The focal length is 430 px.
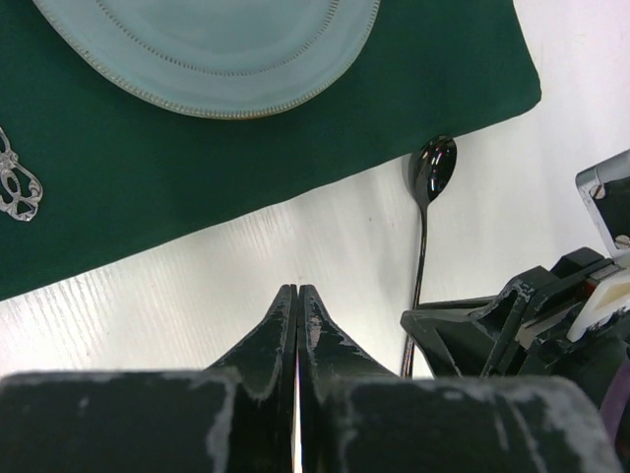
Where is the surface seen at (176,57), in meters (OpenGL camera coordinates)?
(-0.082, 0.106, -0.249)

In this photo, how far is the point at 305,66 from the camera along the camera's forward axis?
276 mm

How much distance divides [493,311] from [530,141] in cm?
24.3

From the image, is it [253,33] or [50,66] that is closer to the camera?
[50,66]

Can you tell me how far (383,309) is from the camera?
1.117ft

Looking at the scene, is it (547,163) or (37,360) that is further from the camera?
(547,163)

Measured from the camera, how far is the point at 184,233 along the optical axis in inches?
10.50

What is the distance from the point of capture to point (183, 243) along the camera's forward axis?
276 mm

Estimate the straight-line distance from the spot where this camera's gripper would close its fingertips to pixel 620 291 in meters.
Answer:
0.122

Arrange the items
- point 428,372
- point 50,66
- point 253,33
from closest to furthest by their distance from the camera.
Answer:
point 50,66, point 253,33, point 428,372

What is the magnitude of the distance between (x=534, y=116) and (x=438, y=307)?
214mm

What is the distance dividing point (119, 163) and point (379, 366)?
0.734ft

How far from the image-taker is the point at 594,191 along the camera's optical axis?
0.514 ft

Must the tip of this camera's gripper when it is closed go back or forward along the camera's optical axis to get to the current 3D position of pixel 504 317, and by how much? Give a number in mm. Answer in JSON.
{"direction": "forward", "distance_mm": 49}

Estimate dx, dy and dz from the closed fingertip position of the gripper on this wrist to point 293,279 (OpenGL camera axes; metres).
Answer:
(-0.010, -0.012, -0.160)

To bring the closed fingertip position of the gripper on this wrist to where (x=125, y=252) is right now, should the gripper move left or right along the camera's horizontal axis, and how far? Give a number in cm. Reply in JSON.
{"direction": "left", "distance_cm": 10.9}

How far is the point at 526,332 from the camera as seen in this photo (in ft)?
0.566

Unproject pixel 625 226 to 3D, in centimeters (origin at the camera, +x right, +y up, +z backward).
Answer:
(11.0, 0.4, -15.2)

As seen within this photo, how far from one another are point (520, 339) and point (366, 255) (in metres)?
0.163

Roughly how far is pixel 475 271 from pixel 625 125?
227mm

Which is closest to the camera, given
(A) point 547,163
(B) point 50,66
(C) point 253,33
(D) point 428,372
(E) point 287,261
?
(B) point 50,66

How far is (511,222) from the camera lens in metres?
0.383

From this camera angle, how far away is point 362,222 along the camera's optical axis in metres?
0.325

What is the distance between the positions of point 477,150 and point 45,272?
1.081ft

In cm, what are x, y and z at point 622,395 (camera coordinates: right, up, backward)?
(12.0, -6.2, -16.8)

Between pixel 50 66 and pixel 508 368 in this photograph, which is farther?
pixel 50 66

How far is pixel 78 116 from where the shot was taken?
0.240 m
